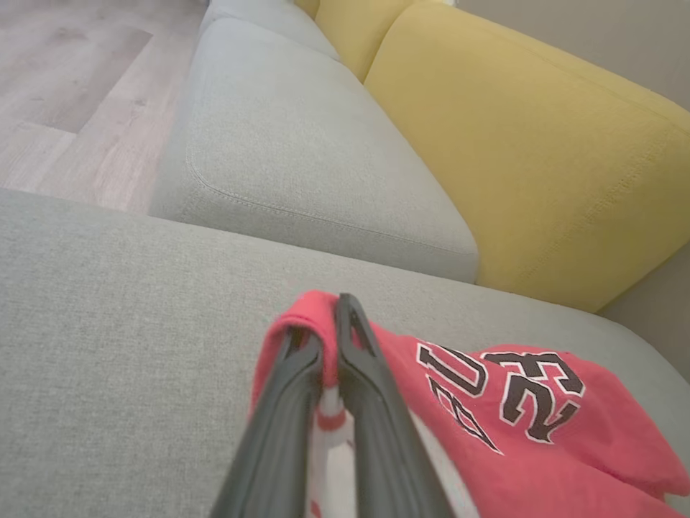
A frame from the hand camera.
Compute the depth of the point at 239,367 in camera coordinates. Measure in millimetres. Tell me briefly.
It's 227 millimetres away.
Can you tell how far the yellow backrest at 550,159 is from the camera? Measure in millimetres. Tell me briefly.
That's 645 millimetres.
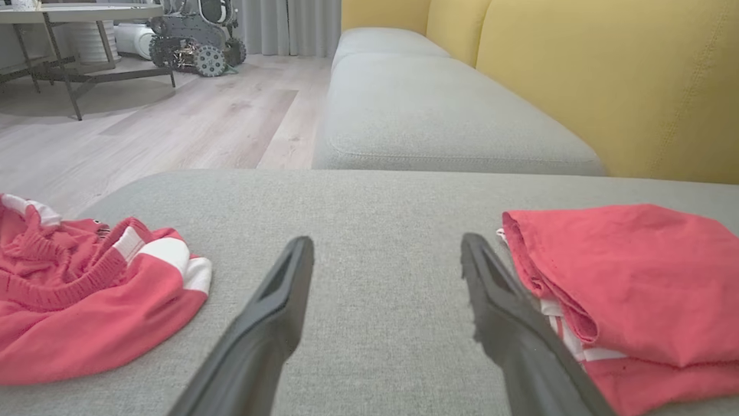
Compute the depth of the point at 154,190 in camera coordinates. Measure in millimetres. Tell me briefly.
It's 448 millimetres away.
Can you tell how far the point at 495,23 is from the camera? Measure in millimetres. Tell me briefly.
That's 1396 millimetres.
